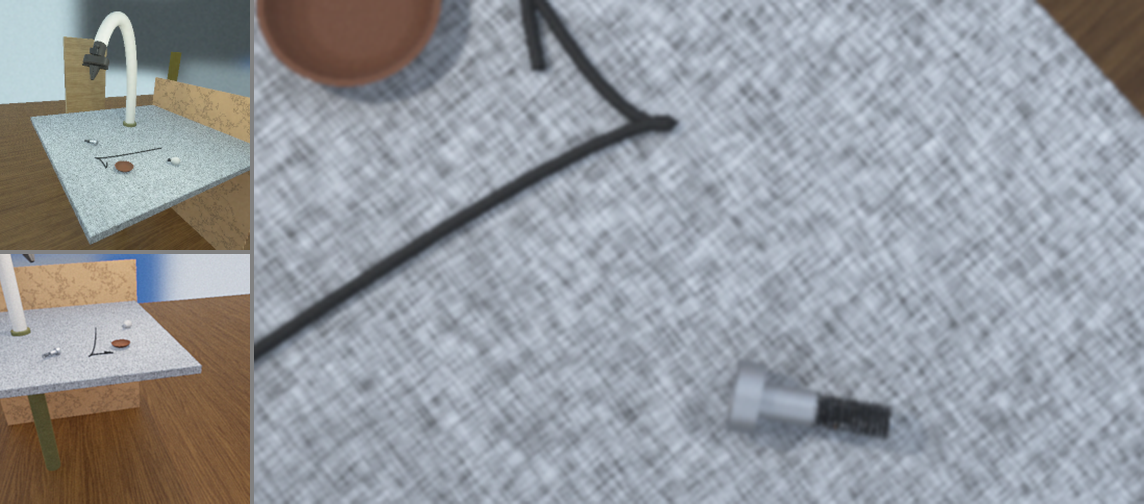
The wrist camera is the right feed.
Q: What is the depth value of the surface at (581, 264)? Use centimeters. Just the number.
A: 43.3
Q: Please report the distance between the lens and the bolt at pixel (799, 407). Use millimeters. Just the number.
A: 398
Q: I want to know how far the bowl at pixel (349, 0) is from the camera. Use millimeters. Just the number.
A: 448
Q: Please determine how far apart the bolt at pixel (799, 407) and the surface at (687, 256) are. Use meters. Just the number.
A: 0.085
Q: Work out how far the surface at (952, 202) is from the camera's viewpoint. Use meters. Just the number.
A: 0.423
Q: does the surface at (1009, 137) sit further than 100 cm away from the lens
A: no
